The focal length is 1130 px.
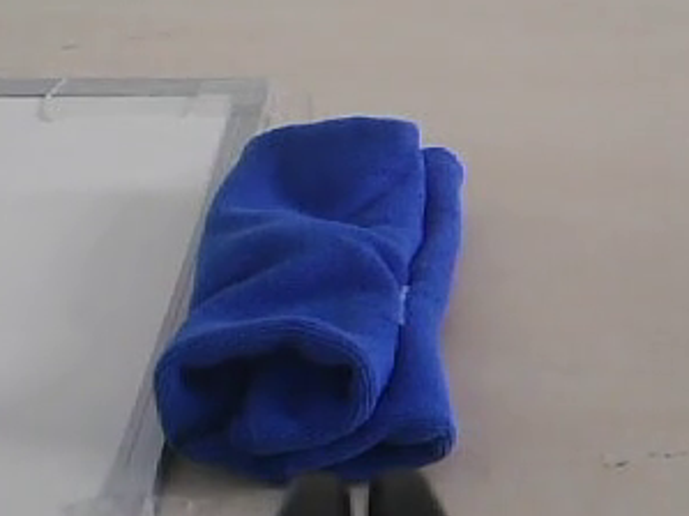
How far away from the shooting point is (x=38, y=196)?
1.541 feet

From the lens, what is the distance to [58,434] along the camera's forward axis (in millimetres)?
362

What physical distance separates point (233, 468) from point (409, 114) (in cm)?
21.6

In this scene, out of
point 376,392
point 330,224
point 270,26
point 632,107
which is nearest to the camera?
point 376,392

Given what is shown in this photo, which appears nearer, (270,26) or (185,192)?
(185,192)

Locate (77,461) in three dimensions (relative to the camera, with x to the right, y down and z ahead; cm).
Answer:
(-8.2, 6.3, 35.2)

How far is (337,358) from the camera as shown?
323 millimetres

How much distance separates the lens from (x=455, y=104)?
508mm

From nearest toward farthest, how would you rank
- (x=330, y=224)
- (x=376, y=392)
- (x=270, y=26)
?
(x=376, y=392)
(x=330, y=224)
(x=270, y=26)

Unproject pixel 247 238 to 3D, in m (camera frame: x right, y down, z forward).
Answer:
(-0.032, -0.007, 0.380)

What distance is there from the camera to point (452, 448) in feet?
1.082

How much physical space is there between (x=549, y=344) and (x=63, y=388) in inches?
6.39

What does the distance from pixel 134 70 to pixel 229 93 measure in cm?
5.9

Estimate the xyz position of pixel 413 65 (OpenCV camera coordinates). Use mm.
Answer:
(33, -92, 540)

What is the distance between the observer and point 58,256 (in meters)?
0.436

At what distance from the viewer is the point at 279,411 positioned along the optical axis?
0.329 metres

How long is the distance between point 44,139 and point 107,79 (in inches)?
2.17

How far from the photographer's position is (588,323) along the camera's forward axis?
0.387 metres

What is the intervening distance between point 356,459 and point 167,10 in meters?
0.346

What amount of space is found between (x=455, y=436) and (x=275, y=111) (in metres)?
0.228

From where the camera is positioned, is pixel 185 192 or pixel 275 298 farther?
pixel 185 192

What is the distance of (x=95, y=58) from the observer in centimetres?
56.9

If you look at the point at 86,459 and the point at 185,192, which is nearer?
the point at 86,459
